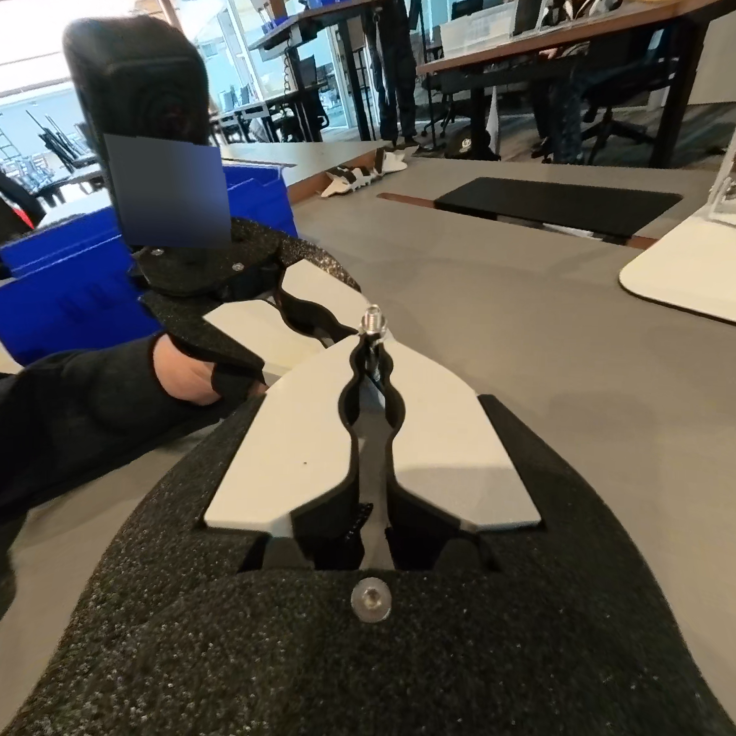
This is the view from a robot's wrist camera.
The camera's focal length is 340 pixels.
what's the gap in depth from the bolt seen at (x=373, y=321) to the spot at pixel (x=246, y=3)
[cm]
447.6 cm
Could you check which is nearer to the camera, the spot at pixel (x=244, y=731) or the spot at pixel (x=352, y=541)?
The spot at pixel (x=244, y=731)
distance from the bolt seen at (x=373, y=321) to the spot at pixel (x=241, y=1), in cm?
694.1 cm
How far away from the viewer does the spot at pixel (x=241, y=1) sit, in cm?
463.2 cm
